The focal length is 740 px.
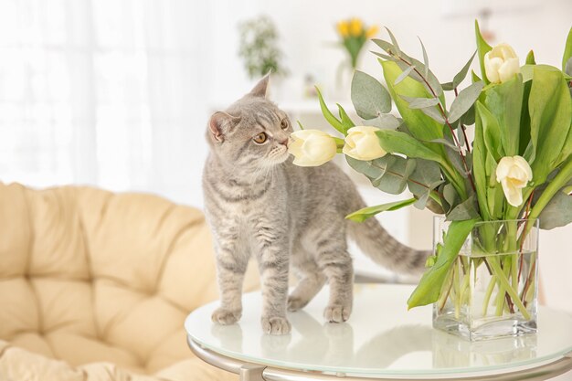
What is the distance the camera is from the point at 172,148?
5.22 metres

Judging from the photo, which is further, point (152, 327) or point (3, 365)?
point (152, 327)

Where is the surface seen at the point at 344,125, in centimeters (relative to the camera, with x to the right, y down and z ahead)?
(10, -11, 121)

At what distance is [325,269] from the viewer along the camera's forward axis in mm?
1467

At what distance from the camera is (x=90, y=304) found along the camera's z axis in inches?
92.9

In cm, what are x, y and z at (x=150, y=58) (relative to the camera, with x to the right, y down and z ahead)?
(-93, -91, 507)

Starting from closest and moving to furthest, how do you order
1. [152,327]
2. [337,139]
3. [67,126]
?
[337,139], [152,327], [67,126]

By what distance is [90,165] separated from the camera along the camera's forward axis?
192 inches

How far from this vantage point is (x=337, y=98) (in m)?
4.50

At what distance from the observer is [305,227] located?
1475mm

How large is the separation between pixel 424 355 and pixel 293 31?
4.28m

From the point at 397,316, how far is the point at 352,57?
3.13 meters

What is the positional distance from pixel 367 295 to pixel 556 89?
2.32ft

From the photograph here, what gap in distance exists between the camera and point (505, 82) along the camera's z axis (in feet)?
3.51

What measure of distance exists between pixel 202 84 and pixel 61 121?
1.07 metres

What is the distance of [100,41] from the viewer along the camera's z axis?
16.0ft

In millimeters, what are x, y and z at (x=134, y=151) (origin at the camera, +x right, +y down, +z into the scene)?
(-1033, -269, 5051)

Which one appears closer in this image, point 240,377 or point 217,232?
point 240,377

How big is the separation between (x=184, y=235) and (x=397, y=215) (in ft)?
5.72

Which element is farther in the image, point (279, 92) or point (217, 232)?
point (279, 92)

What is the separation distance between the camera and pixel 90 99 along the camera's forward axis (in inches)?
191

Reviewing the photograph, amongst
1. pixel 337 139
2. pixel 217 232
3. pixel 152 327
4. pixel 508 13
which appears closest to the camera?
pixel 337 139

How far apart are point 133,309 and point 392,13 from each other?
2.86m
